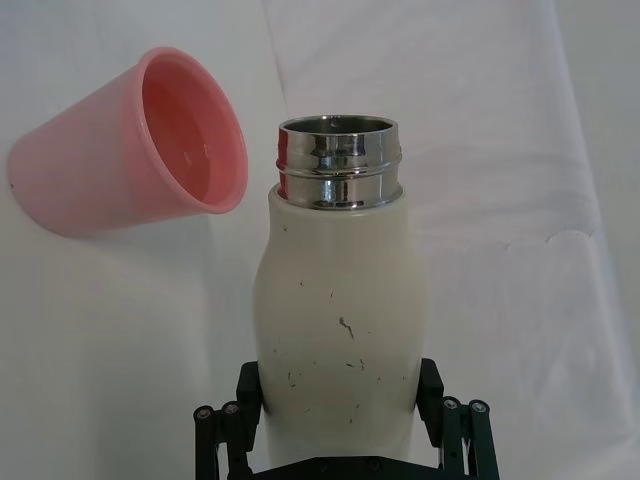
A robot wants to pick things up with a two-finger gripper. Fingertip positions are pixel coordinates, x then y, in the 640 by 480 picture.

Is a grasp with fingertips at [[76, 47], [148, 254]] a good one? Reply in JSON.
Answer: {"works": true}

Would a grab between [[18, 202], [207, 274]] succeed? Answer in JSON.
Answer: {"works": false, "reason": "slips"}

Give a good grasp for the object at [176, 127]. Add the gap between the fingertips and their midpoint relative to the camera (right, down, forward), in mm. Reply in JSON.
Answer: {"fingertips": [[91, 46], [193, 244]], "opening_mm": 90, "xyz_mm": [-76, -40, 170]}

